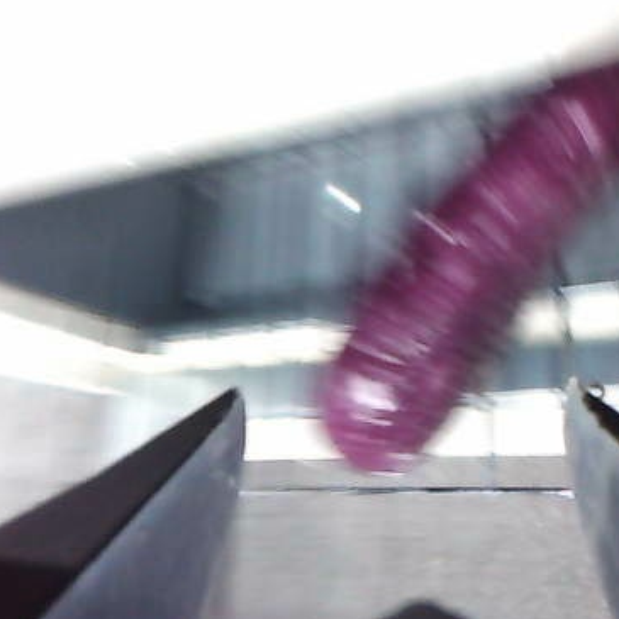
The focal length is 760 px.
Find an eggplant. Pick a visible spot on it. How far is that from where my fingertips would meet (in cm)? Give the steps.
Where the fingertips would meet: pixel (411, 407), depth ≈ 13.4 cm
Eggplant: pixel (474, 255), depth ≈ 18.2 cm
Ahead = object depth - fingertip depth = 18.2 - 13.4 = 4.8 cm
Right of the fingertips ≈ 1.5 cm
Down from the fingertips ≈ -2.7 cm
Total distance = √(ahead² + right² + down²) = √(4.8² + 1.5² + (-2.7)²) = 5.7 cm
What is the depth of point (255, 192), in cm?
33.5
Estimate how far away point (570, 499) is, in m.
0.271
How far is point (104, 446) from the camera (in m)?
0.374
